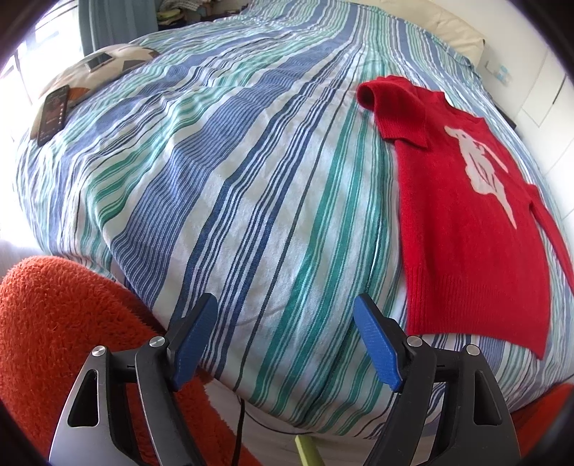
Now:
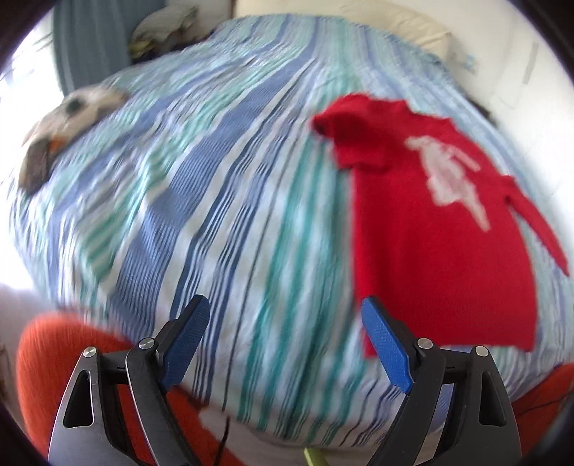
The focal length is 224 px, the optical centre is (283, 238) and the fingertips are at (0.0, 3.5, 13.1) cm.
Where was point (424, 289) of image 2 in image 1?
[464, 271]
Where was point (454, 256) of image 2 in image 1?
[489, 245]
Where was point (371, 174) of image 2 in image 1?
[414, 151]
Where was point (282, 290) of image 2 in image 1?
[327, 247]
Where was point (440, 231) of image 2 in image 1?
[477, 217]
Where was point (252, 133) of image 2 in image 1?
[293, 93]
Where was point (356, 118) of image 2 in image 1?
[403, 93]
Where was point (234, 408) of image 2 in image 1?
[249, 386]
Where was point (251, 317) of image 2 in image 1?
[288, 275]
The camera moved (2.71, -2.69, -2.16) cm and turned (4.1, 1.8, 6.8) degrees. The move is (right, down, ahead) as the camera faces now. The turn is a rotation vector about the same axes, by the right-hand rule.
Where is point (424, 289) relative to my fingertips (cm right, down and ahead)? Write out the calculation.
Same point in image 1: (464, 271)
Lens distortion: too large to triangulate
Depth by eye ≈ 17.1 cm
Right of the camera ≈ 12.9 cm
Down from the camera ≈ 4.7 cm
From the fingertips = (right, down, depth) - fingertips = (12.9, 4.7, 17.1) - (0.0, 3.5, 13.1) = (12.9, 1.2, 4.0) cm
If I closed now, would that point be between the fingertips? no
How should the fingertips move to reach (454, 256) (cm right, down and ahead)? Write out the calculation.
Same point in image 1: (489, 245)
Lens distortion: too large to triangulate
Depth by eye ≈ 18.8 cm
Right of the camera ≈ 18.4 cm
Down from the camera ≈ 2.0 cm
From the fingertips = (right, down, depth) - fingertips = (18.4, 2.0, 18.8) - (0.0, 3.5, 13.1) = (18.4, -1.5, 5.7) cm
If I closed now, would that point be between the fingertips? no
